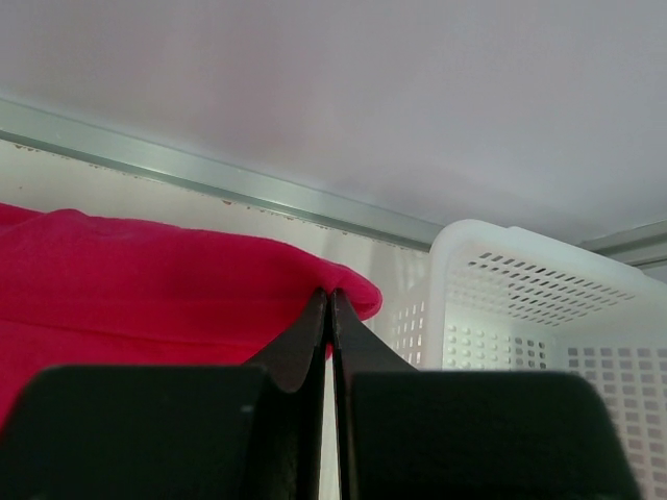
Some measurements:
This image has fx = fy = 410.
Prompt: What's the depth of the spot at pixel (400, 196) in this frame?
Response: ~13.7 in

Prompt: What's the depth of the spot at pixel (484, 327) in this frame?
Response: ~14.4 in

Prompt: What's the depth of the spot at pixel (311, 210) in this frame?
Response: ~13.4 in

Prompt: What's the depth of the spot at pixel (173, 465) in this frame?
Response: ~1.1 in

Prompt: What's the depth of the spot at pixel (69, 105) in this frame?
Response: ~10.5 in

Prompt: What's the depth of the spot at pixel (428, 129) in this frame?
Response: ~10.0 in

